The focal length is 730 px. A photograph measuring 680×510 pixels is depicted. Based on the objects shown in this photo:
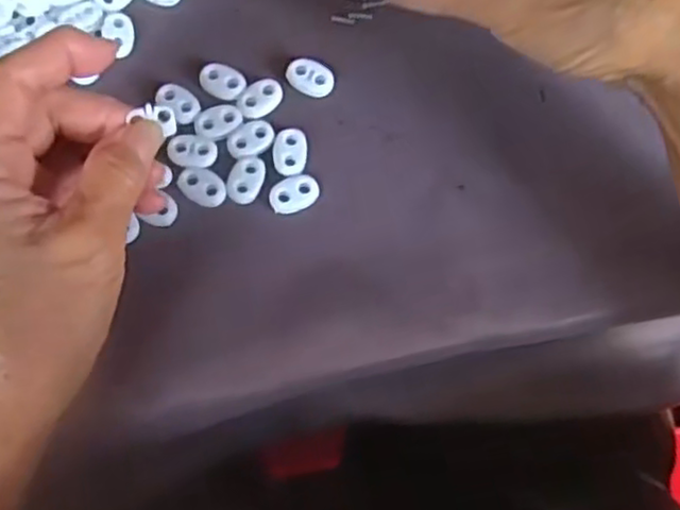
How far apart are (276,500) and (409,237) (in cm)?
18.5

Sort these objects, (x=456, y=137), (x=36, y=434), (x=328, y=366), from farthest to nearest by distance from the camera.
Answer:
(x=456, y=137)
(x=328, y=366)
(x=36, y=434)

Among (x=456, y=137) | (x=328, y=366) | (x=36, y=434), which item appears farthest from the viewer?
(x=456, y=137)

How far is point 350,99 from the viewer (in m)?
0.347

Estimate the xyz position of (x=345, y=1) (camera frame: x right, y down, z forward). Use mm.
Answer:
(0, -124, 364)

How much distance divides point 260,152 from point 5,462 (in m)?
0.174

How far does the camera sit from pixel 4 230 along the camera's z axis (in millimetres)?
221

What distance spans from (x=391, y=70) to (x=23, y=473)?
24.0cm

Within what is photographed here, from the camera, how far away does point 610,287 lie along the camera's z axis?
0.332 metres

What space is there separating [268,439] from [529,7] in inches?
9.71

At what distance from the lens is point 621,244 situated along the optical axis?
33.7 centimetres

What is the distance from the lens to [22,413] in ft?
0.730

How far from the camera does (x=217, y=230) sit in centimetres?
32.0

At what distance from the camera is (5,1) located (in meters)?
0.324

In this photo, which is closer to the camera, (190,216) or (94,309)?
(94,309)

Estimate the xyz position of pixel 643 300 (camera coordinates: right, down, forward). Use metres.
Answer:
(0.126, 0.020, 0.330)

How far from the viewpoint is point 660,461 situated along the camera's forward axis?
0.418 metres

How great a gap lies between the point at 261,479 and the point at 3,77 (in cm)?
27.8

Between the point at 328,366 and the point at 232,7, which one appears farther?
the point at 232,7

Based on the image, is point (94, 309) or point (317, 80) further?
point (317, 80)

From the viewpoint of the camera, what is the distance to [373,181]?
335mm

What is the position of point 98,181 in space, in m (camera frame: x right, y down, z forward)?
(-0.083, -0.025, 0.240)
